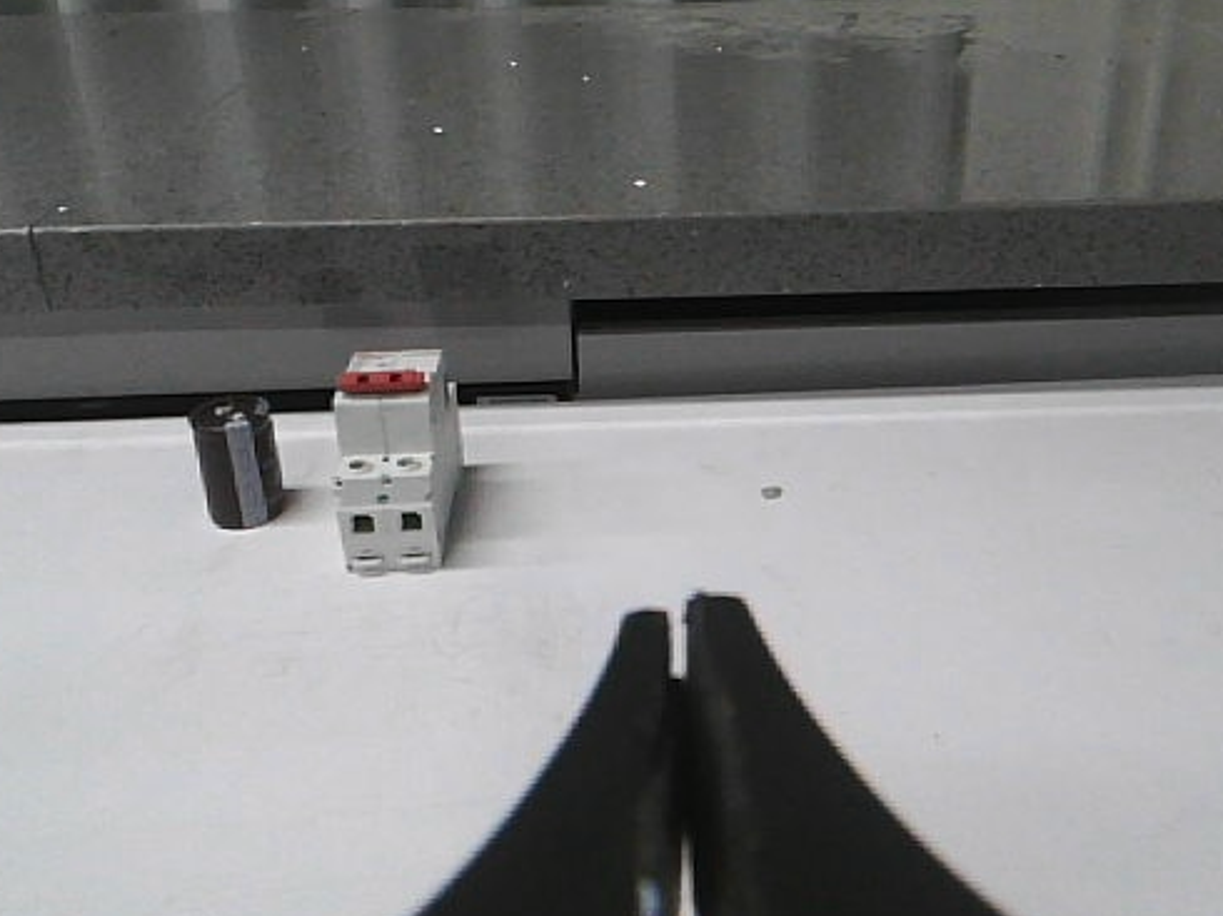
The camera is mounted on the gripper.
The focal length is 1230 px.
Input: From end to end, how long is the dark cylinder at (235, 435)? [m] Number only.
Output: 0.05
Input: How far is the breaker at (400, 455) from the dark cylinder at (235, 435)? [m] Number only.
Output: 0.07
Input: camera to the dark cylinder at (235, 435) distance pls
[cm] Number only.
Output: 47
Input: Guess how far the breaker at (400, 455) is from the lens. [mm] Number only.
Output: 451
